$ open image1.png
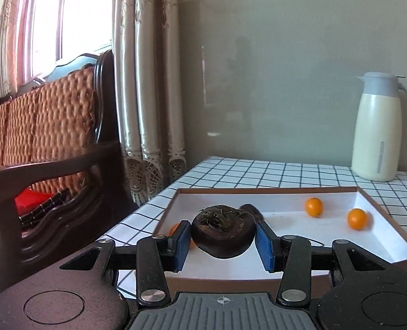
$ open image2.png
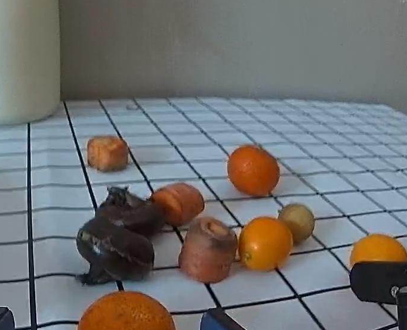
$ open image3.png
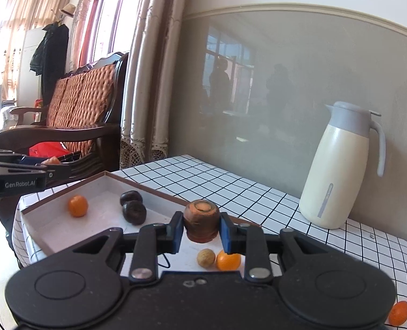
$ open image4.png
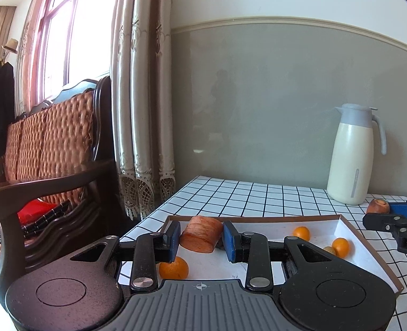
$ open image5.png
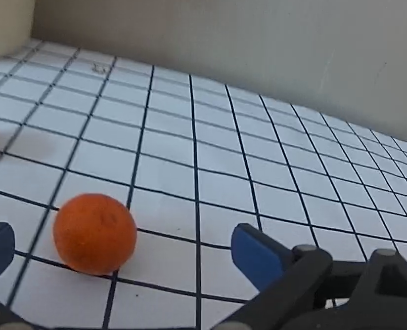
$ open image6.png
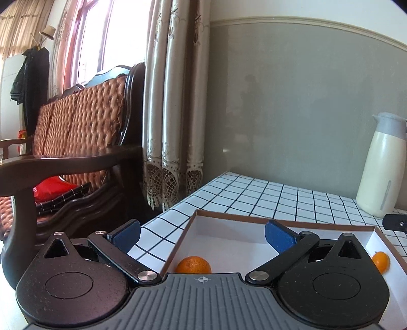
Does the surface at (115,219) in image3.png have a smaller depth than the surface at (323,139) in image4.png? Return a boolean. true
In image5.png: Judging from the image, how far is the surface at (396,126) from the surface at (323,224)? approx. 34.6 cm
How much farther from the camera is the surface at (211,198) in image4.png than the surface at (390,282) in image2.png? 34.0 cm
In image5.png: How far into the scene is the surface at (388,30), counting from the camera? approx. 45.7 cm
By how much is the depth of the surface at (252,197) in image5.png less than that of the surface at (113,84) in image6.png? 36.8 cm
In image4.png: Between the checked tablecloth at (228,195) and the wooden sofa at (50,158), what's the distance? approx. 85.8 cm
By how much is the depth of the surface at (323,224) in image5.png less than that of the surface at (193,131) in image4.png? 40.5 cm
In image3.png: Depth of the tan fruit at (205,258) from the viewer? approx. 24.9 cm
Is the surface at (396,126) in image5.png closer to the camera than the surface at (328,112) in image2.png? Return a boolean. true
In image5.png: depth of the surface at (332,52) approx. 47.3 cm
